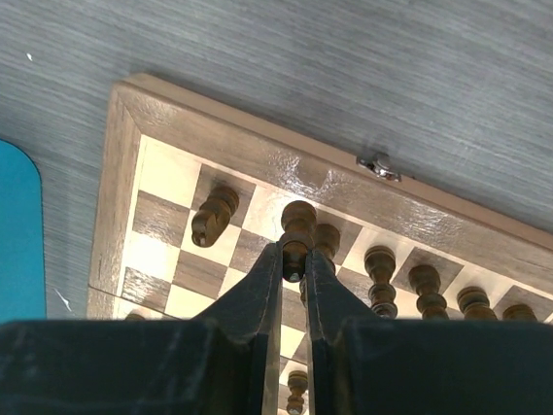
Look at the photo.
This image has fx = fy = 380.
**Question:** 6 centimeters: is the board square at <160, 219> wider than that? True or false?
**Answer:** false

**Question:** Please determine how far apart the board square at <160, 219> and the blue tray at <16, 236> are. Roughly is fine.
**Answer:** The distance is about 11 centimeters.

